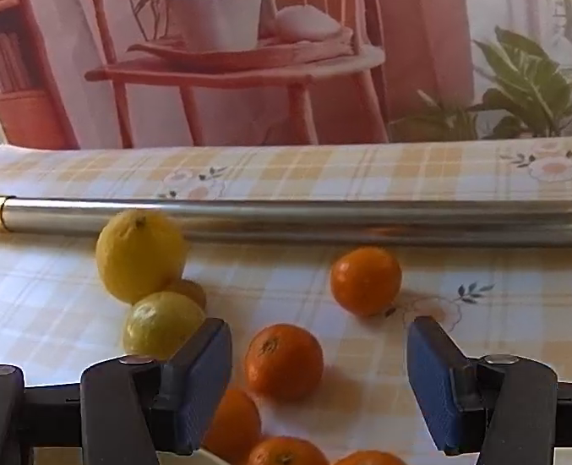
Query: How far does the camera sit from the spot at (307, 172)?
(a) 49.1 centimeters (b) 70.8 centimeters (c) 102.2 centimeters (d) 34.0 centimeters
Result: (a)
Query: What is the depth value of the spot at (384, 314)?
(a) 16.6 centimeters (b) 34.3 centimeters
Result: (b)
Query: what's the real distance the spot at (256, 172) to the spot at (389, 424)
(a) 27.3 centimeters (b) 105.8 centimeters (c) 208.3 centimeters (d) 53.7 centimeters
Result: (a)
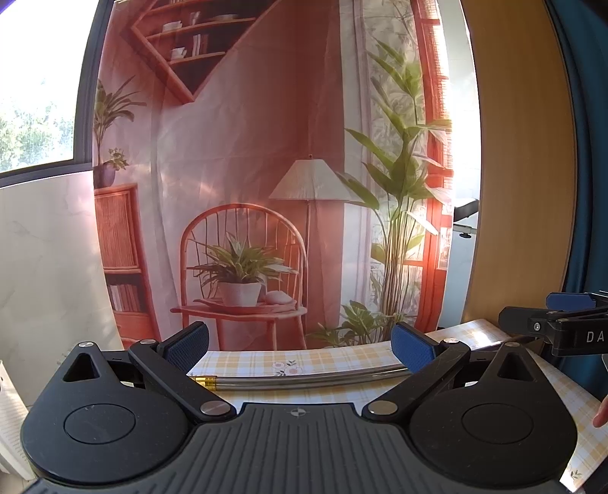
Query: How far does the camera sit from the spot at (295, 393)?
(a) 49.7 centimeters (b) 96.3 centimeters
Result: (a)
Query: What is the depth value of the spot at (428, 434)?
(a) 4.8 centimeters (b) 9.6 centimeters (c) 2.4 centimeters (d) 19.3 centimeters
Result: (a)
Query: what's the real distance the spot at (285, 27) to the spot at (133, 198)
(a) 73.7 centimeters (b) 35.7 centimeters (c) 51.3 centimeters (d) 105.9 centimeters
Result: (a)
